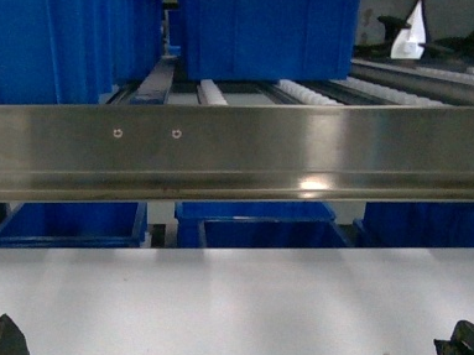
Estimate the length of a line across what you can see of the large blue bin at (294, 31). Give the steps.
Physical size ≈ 32.0 cm
Edges: (185, 31), (354, 31)
Size in the image = 354 - 185 = 169 px
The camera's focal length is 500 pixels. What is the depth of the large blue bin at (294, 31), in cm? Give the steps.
Depth = focal length · physical size / size in the image = 500 · 32.0 / 169 = 94.7 cm
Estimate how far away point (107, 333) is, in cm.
47.0
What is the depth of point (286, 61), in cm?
96.5
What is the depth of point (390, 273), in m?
0.567
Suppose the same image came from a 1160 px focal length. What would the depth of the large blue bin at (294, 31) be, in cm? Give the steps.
Depth = focal length · physical size / size in the image = 1160 · 32.0 / 169 = 219.6 cm
